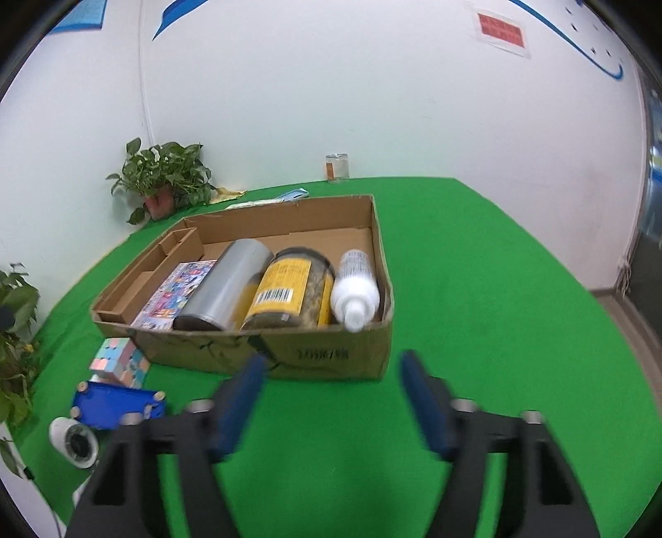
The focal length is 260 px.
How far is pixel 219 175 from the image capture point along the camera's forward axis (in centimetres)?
102.3

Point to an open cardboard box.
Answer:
(331,352)

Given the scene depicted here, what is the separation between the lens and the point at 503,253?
43.8cm

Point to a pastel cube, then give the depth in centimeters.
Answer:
[120, 360], 24.3 centimeters

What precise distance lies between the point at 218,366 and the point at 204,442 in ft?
0.781

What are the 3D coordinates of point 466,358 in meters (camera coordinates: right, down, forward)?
(0.158, 0.084, 0.266)

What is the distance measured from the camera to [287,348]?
241 mm

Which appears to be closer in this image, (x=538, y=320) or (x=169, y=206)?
(x=538, y=320)

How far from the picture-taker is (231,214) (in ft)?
1.787

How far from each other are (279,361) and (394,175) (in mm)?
953

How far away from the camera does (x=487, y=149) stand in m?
0.829

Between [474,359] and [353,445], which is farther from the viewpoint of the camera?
[474,359]

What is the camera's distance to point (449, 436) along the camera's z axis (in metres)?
0.066

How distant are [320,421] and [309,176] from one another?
988mm

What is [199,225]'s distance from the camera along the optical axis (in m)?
0.565

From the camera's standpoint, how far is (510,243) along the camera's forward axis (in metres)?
0.468

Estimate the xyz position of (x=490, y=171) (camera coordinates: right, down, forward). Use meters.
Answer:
(0.696, -0.512, 0.889)

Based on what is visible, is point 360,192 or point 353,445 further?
point 360,192

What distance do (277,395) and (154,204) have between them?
3.601 feet
